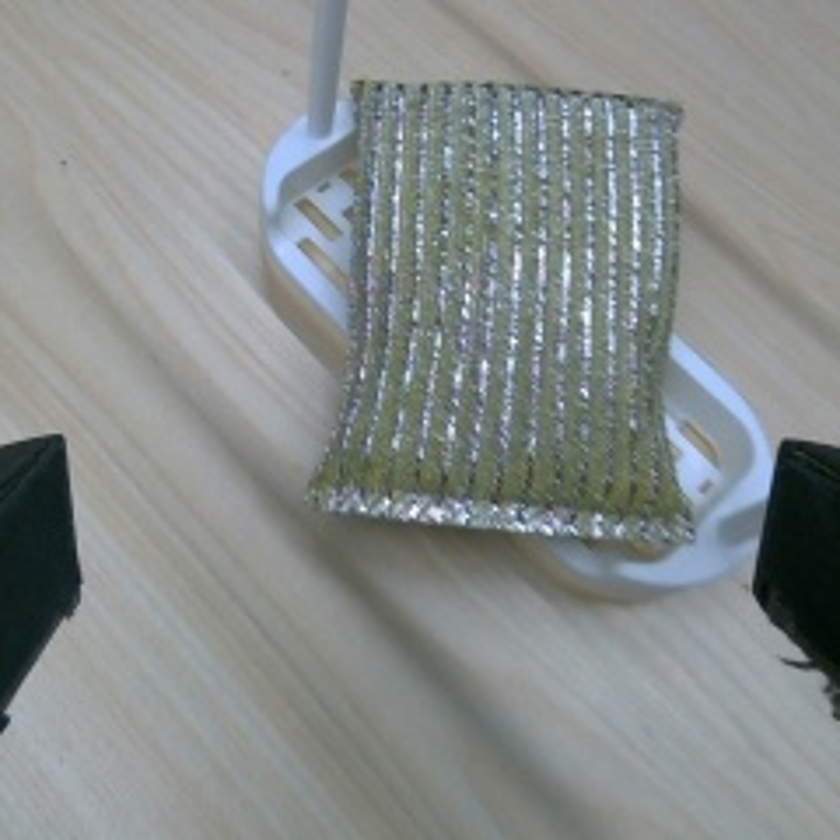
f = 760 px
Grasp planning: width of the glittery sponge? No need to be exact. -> 0.08 m
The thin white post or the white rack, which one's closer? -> the thin white post
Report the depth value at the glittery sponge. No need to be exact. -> 0.19 m
